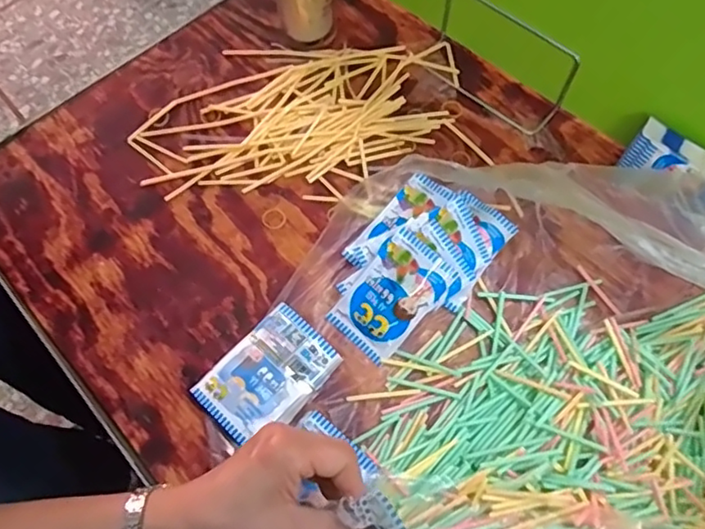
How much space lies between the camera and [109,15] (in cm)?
138.5

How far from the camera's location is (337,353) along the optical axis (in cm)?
50.0

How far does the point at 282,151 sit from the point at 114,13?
1.058 meters

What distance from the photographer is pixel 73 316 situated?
21.01 inches

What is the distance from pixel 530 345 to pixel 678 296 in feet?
0.442

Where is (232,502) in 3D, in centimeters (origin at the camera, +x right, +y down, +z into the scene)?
(-6.7, 13.4, 33.4)

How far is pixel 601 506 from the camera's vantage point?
412 millimetres

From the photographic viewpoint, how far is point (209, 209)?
0.567m

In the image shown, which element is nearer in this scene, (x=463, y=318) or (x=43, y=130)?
(x=463, y=318)

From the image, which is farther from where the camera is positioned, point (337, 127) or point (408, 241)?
point (337, 127)

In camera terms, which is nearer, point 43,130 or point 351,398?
point 351,398

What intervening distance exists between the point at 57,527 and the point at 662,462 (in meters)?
0.419

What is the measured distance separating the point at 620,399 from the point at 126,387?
401mm

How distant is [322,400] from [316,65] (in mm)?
340

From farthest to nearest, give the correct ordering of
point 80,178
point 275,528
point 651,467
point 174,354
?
point 80,178 → point 174,354 → point 651,467 → point 275,528

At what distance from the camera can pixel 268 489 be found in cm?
33.7

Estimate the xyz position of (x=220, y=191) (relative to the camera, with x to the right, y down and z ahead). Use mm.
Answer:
(-127, -71, 575)

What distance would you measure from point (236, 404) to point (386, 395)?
0.121 meters

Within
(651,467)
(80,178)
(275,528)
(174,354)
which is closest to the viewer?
(275,528)

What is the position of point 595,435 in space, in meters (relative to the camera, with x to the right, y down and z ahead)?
(0.182, 0.128, 0.446)

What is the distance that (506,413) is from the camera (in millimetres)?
472

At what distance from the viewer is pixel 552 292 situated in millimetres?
524

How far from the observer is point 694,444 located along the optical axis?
0.465 metres
